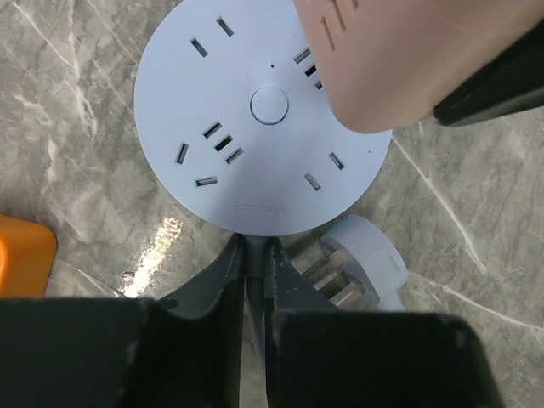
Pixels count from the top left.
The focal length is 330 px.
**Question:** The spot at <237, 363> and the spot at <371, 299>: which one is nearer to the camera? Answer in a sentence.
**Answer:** Pretty sure it's the spot at <237, 363>.

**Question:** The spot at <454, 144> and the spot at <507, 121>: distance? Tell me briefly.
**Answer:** Around 3.3 cm.

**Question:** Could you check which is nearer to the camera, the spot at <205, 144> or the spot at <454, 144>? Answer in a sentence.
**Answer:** The spot at <205, 144> is nearer the lens.

